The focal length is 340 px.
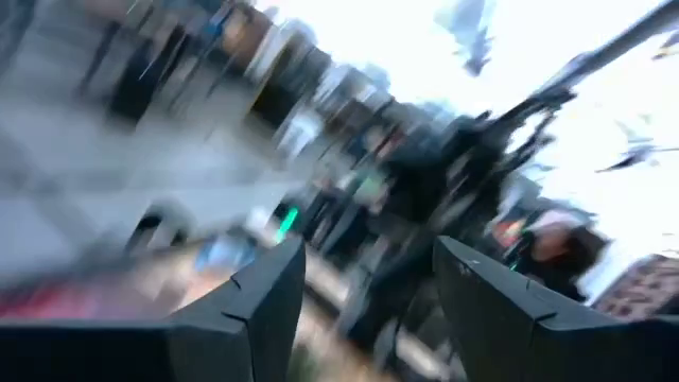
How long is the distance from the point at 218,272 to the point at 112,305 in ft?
0.716

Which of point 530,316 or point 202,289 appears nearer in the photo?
point 530,316

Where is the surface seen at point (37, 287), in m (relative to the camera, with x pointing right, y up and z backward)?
(-0.344, -0.105, -0.384)

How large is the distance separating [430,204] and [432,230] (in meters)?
0.027

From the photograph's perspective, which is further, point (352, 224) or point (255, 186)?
point (255, 186)

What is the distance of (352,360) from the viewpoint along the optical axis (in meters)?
0.654

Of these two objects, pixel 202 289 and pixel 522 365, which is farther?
pixel 202 289

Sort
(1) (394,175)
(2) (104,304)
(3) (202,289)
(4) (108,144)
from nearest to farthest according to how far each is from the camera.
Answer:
1. (1) (394,175)
2. (2) (104,304)
3. (3) (202,289)
4. (4) (108,144)

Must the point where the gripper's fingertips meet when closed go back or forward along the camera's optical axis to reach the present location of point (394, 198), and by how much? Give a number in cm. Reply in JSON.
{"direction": "forward", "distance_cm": 23.3}

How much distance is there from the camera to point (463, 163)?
34.5 centimetres

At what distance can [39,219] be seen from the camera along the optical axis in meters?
1.641

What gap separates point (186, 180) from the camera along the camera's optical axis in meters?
2.836

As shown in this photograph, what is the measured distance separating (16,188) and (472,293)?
2.343m

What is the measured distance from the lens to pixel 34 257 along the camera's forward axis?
4.740 feet

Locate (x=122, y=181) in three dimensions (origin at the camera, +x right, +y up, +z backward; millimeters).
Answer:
(-1480, 80, -2300)

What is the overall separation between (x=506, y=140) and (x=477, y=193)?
2.37 inches

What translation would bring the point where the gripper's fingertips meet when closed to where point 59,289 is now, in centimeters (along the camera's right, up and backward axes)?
(-34.9, -9.5, -29.9)

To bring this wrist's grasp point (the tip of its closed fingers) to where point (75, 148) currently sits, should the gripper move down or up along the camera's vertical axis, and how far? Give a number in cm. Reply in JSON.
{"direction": "up", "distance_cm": 33.2}

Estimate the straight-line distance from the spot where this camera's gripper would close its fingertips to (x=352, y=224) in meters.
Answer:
0.247

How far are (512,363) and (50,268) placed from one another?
499 mm

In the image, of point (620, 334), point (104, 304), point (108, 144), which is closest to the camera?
point (620, 334)

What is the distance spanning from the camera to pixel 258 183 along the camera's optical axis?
12.339 ft

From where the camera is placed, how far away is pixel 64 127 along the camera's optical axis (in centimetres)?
245.9

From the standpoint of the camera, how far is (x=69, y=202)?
6.102 ft

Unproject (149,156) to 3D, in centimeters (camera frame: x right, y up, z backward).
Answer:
(-159.5, 30.9, -282.5)

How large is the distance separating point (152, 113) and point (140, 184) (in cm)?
168.0

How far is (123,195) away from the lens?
7.160ft
